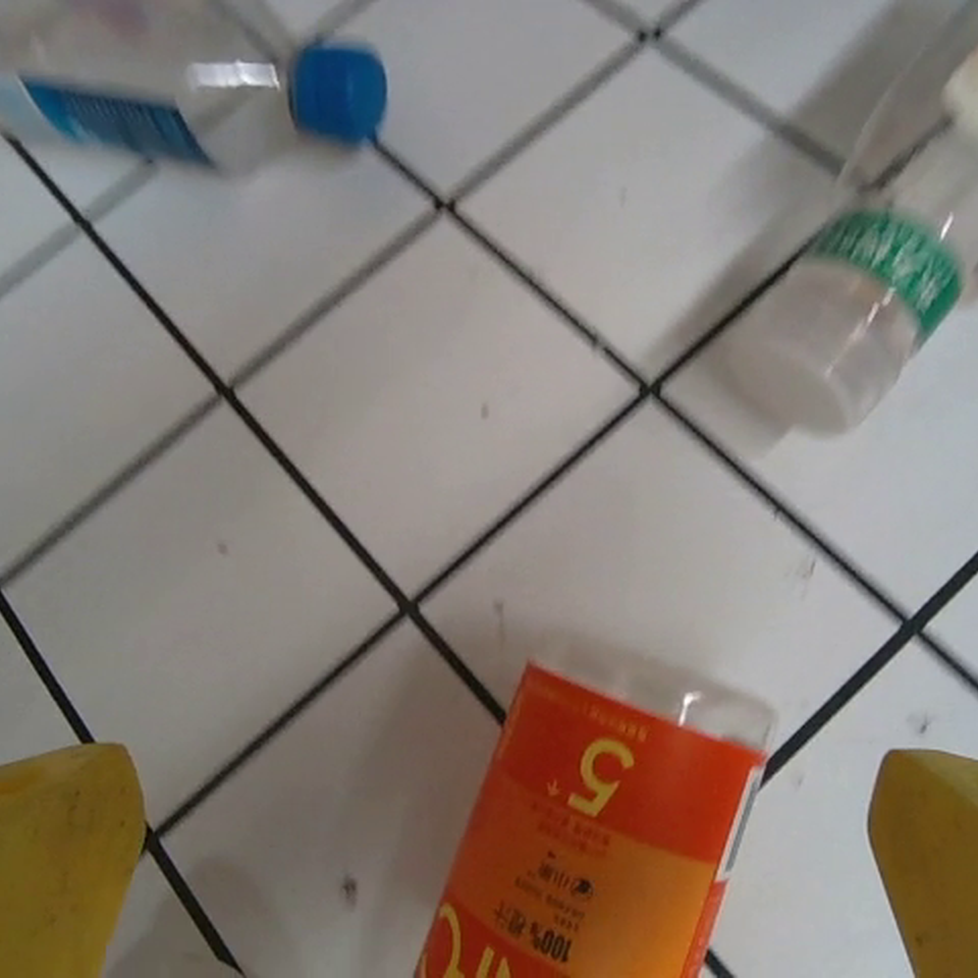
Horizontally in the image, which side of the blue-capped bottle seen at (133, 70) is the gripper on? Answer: right
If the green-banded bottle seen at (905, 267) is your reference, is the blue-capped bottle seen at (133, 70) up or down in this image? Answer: up
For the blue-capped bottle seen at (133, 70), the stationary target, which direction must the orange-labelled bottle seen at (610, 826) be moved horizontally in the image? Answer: left
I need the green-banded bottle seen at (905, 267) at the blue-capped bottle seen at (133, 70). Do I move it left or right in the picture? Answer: left
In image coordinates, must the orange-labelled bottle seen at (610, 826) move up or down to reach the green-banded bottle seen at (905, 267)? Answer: up
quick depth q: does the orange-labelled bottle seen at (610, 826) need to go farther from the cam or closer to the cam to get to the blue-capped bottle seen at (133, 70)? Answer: farther
